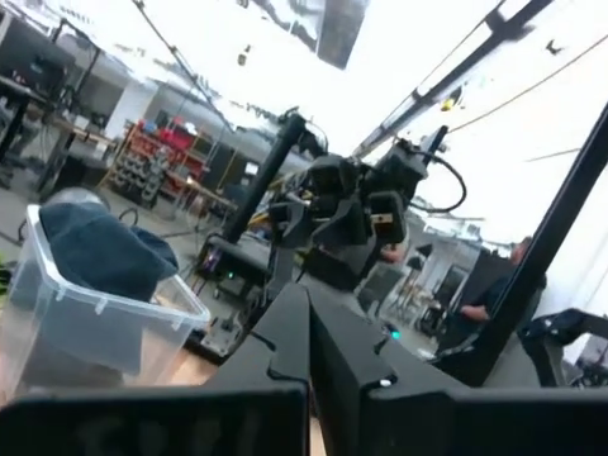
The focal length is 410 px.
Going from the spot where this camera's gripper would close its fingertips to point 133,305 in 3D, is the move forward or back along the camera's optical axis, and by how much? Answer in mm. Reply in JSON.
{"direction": "forward", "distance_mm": 281}

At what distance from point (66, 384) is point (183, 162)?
4.509 m

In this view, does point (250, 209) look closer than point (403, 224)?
No

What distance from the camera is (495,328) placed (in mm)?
704

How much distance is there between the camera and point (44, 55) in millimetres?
3959

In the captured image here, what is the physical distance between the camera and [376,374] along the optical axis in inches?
2.47

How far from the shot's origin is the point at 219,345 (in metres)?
0.745

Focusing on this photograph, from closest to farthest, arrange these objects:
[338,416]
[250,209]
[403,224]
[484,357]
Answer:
[338,416] → [403,224] → [484,357] → [250,209]

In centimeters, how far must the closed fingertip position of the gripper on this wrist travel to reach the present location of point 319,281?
119.0

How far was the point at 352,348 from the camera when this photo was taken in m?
0.072

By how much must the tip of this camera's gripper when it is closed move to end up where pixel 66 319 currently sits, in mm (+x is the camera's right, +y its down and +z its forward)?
(-226, 67, 258)

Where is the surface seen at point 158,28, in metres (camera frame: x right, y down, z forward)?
(-1.624, -2.232, 4.469)

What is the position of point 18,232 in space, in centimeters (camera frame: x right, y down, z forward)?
(-221.9, 3.4, 300.5)

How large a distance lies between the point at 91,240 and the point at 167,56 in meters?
4.719

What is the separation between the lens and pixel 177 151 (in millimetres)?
4646

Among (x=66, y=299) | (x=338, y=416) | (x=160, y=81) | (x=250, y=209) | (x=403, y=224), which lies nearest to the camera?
(x=338, y=416)

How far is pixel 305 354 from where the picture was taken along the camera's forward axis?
2.72 inches

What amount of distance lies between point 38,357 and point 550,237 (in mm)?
698

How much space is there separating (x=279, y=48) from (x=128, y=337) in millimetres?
4656

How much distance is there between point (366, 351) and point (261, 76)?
4.892 meters

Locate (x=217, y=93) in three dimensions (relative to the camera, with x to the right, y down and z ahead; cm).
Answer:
(-99.6, -153.9, 462.7)

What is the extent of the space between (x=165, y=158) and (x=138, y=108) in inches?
25.71

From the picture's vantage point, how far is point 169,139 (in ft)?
15.172

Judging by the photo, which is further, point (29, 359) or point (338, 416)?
point (29, 359)

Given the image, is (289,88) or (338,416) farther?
(289,88)

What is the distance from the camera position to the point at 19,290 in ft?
1.437

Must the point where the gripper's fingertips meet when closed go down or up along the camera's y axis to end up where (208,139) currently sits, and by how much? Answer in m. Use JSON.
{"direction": "up", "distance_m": 1.038}
